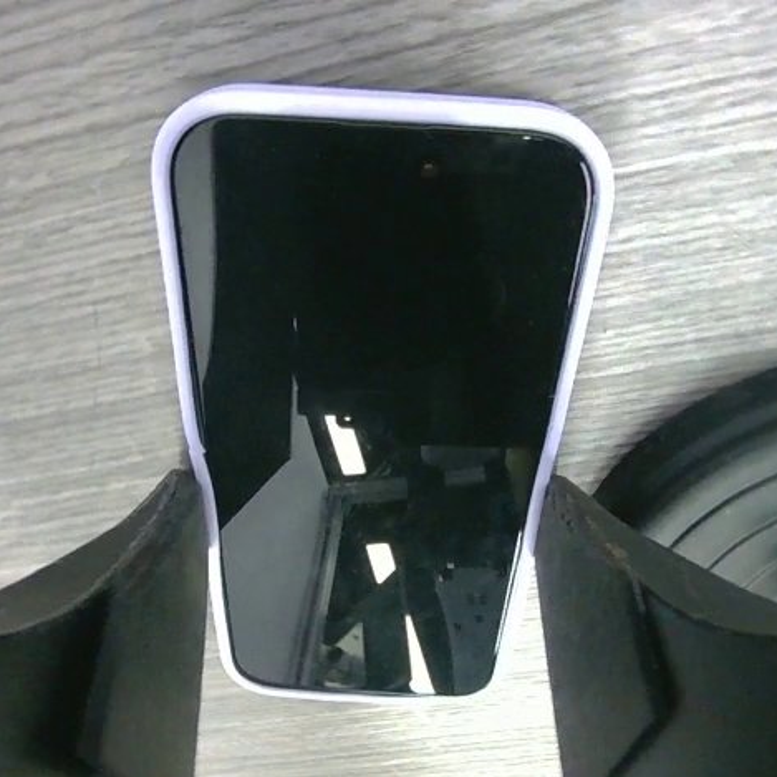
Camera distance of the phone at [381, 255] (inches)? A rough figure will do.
about 5 inches
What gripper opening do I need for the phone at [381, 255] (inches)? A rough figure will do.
about 3 inches
